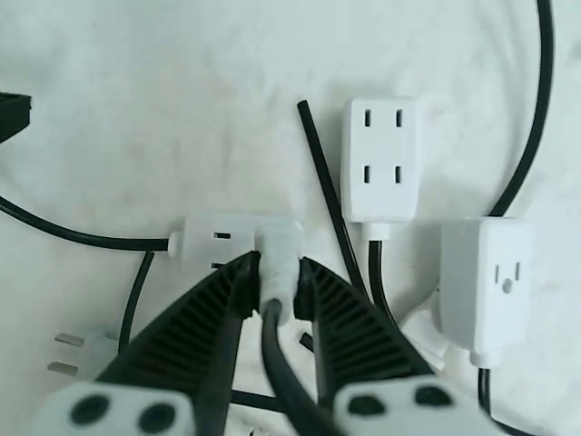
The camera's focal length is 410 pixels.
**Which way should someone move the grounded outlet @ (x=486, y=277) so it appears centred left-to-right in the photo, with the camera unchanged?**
Left

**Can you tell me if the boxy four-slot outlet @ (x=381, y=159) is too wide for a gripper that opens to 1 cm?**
Yes

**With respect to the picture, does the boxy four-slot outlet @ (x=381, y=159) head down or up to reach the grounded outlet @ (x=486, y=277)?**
Down

